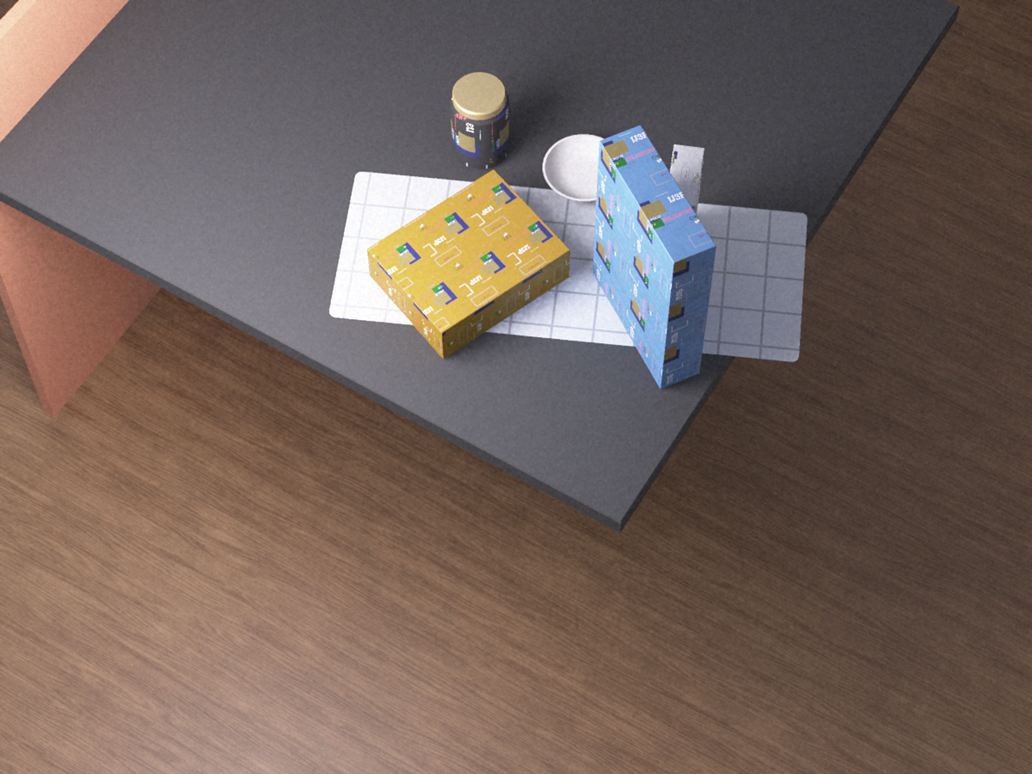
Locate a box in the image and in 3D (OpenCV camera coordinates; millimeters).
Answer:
(652,256), at (163, -156, 2603)

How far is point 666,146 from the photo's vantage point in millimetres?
2982

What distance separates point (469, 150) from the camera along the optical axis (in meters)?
2.93

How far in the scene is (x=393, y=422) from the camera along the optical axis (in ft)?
11.51

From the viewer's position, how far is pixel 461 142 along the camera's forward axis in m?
2.92

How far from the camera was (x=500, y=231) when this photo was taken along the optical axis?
9.290ft

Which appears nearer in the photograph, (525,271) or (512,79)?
(525,271)

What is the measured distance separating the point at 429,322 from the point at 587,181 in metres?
0.34

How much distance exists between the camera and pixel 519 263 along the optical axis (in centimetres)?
280.6

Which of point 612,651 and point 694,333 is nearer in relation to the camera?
point 694,333

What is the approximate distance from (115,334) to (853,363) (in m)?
1.21

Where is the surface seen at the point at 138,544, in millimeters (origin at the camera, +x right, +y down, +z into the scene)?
(-591, 247, 3397)

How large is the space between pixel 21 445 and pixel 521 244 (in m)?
1.08

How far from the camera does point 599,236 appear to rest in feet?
9.12

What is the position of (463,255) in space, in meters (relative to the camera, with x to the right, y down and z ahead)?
(-0.068, -0.170, 2.812)

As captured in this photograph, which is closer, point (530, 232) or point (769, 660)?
point (530, 232)

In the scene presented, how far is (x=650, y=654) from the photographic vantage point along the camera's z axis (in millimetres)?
3299

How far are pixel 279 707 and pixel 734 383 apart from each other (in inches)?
35.72
